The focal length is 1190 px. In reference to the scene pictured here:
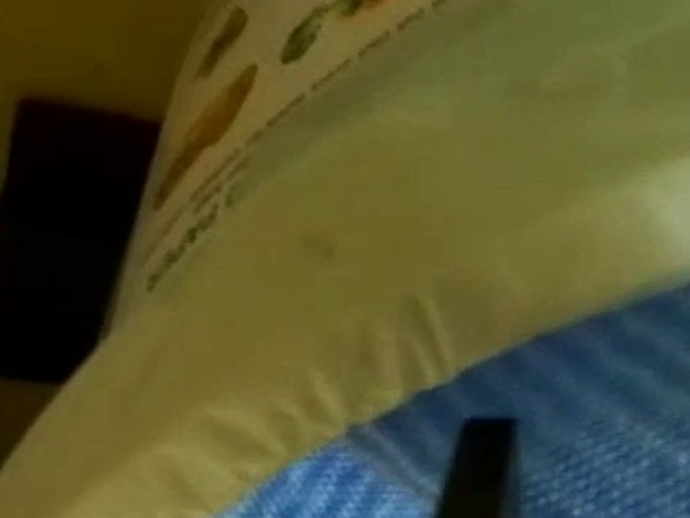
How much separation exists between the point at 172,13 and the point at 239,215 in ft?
0.668

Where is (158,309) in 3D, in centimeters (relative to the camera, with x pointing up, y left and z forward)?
(-0.8, 2.6, 18.4)

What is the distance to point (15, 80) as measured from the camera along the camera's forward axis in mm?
384

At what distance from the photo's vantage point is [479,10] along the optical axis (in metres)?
0.184

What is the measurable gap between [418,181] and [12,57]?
253mm

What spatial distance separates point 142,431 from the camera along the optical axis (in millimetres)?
173

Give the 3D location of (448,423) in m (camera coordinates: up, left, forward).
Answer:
(-0.023, -0.015, 0.170)

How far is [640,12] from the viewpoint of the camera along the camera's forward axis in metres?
0.145

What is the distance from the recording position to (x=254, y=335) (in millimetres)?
161

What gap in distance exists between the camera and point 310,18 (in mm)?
248

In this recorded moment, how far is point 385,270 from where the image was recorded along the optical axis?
149mm

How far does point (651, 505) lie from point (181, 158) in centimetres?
14.3

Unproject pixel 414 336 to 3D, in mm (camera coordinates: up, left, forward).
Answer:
(-10, -9, 147)

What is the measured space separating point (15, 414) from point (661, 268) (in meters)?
0.400

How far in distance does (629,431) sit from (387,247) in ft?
0.140

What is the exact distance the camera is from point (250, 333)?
0.162 meters

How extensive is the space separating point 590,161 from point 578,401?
3.9cm

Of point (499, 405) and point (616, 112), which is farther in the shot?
point (499, 405)

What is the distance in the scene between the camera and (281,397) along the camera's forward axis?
6.18 inches

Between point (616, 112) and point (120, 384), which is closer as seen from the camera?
point (616, 112)
